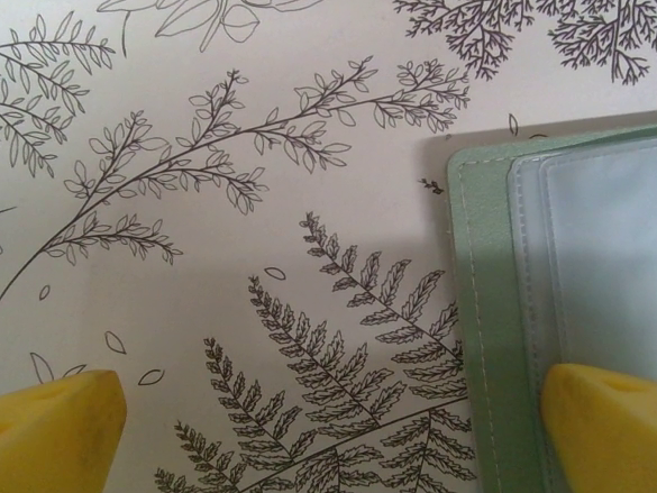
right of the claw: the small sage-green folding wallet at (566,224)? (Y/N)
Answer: Y
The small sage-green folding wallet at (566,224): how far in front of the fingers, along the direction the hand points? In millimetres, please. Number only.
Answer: 17
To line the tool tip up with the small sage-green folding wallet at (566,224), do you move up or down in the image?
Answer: up
